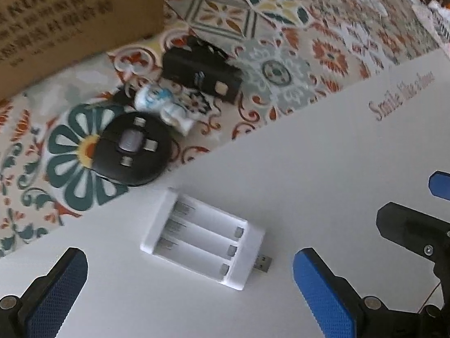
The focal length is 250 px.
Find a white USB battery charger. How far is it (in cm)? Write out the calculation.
Location: (203, 238)
Endpoints: (196, 272), (222, 210)
Span in the image = sqrt((222 - 196)**2 + (272 - 210)**2) = 67 px
Actual span ~ 4.7 cm
Distance = focal length * actual span / span in the image = 250 * 4.7 / 67 = 17.5 cm
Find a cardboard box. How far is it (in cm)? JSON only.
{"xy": [38, 3], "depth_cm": 12.8}
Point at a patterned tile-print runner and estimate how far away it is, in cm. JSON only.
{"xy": [275, 23], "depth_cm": 24.5}
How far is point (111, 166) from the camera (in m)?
0.161
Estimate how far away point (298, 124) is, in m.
0.205
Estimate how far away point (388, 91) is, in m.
0.232
